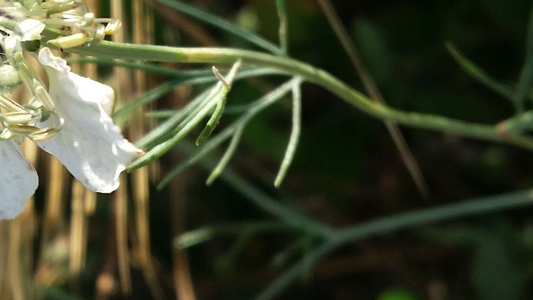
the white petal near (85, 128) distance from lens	160 millimetres
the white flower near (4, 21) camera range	158 millimetres
